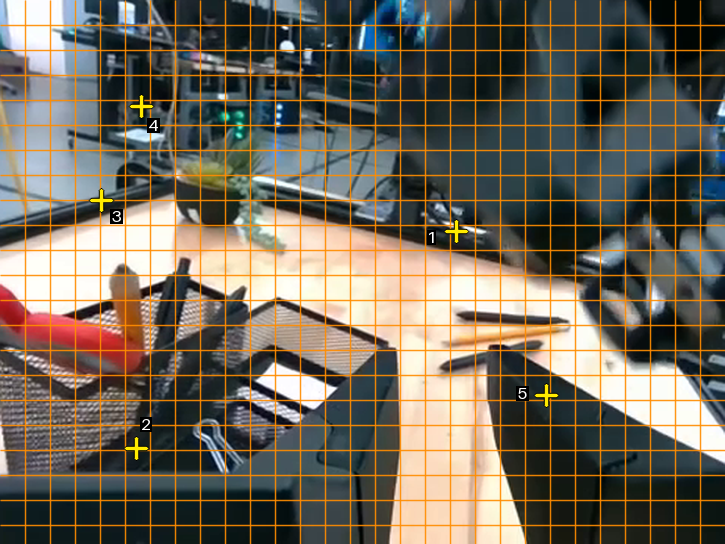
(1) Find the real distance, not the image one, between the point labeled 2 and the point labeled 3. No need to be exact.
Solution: 49 centimetres
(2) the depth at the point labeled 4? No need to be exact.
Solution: 418 centimetres
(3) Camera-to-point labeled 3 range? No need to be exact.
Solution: 63 centimetres
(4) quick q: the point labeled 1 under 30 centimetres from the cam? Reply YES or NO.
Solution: NO
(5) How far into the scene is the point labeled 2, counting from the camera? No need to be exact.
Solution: 22 centimetres
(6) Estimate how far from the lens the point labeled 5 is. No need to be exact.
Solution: 8 centimetres
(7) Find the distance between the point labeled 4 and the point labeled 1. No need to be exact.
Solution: 416 centimetres
